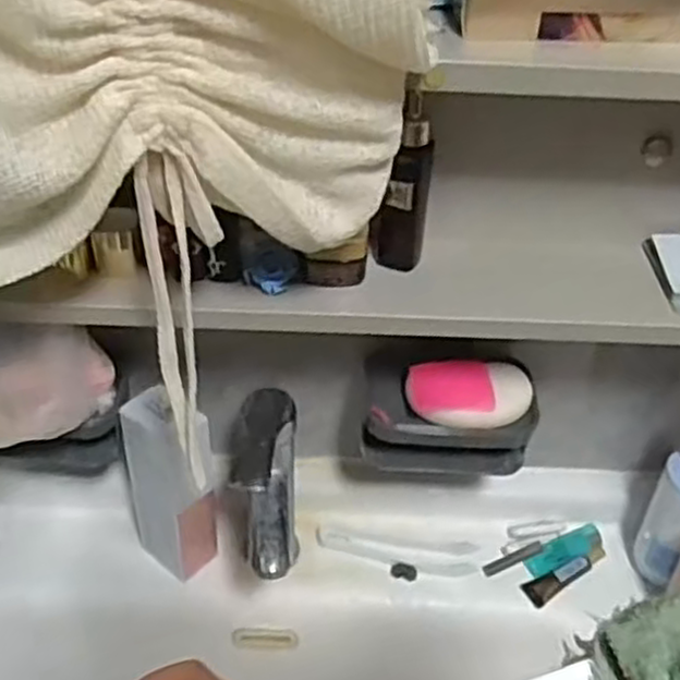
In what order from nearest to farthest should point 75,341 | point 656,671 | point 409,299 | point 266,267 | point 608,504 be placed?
1. point 656,671
2. point 266,267
3. point 75,341
4. point 409,299
5. point 608,504

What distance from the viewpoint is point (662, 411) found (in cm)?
71.2

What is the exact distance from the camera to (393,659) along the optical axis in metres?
0.712

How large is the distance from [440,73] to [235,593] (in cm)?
48.6

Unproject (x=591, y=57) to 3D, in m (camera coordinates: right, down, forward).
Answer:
(0.136, -0.153, 0.444)

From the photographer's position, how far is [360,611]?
716mm

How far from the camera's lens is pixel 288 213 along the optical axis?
422mm

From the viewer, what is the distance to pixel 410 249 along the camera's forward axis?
54.2 cm

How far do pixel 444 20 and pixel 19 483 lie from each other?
21.40 inches

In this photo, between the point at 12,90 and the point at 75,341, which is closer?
the point at 12,90

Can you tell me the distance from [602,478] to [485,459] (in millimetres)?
177

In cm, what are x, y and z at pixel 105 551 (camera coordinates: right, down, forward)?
(-21.1, 19.1, 74.8)

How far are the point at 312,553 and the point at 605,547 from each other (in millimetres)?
265

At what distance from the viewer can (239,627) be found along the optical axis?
71.4 cm

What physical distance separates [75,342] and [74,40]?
267 millimetres

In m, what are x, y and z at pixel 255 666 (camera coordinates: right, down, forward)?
(-0.072, 0.280, 0.714)

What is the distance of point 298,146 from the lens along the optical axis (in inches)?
15.93

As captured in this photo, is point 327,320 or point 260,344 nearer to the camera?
point 327,320

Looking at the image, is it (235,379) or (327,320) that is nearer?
(327,320)

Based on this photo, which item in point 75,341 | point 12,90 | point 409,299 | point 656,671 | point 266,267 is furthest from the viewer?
point 409,299

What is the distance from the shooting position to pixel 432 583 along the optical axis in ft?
2.375

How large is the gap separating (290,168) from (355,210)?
0.158 feet

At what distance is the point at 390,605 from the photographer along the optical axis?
0.715 meters
